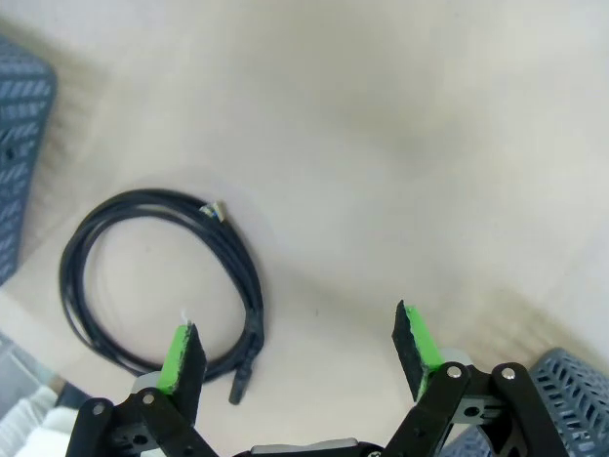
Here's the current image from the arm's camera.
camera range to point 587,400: 184 millimeters.
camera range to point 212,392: 278 millimeters.
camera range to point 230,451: 310 millimeters.
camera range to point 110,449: 75 millimeters.
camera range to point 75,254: 226 millimeters.
